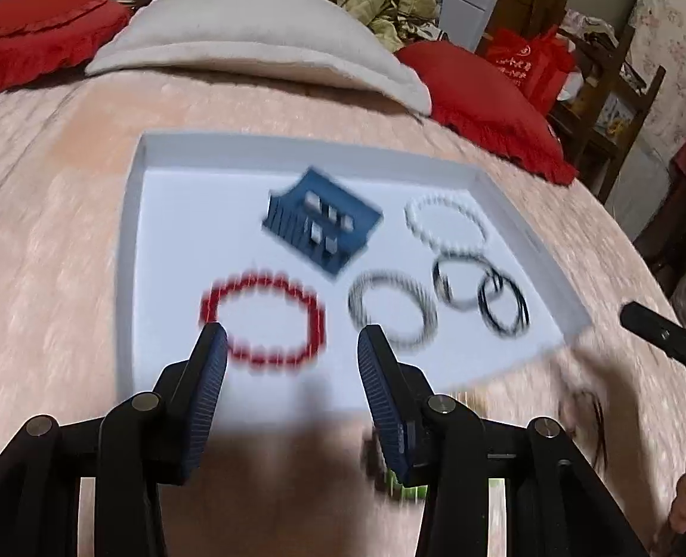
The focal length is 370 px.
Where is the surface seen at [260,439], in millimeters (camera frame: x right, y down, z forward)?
(-36, 76, 157)

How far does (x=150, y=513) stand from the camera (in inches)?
1.85

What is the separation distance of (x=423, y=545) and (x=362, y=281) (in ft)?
0.643

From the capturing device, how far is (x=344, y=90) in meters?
0.459

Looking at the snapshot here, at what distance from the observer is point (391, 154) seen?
1.042 feet

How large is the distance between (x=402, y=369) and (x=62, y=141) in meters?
0.296

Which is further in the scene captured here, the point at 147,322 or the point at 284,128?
the point at 284,128

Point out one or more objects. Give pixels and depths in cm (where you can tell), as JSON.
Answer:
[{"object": "white bead bracelet", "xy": [446, 223]}, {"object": "white tray", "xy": [170, 275], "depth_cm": 19.4}, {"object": "red bead bracelet", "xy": [264, 315]}, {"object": "grey-black bracelet", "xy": [392, 311]}, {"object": "blue ring holder", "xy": [323, 222]}, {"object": "cream pillow", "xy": [260, 31], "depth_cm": 34.7}]

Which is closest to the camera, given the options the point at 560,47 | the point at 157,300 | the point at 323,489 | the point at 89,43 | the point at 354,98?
the point at 323,489

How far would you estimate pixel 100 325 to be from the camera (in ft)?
0.524

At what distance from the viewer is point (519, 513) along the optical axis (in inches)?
2.39

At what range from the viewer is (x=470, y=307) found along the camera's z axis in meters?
0.266

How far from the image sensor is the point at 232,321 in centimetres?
19.0

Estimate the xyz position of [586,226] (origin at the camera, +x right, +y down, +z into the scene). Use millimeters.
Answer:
(393, -72, 491)

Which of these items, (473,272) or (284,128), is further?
(284,128)

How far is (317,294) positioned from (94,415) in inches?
5.62

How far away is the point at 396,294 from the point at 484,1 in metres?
1.359

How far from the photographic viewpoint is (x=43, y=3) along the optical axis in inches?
9.77
